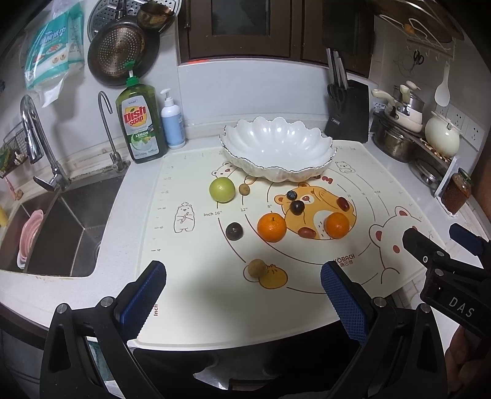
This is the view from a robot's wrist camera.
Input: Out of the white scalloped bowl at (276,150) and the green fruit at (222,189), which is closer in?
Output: The nearer one is the green fruit.
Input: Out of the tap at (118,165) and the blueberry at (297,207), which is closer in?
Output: The nearer one is the blueberry.
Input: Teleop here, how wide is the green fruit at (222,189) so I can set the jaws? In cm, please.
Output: Roughly 4.7 cm.
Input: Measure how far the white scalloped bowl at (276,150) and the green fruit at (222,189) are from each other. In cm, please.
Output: Approximately 24.5 cm.
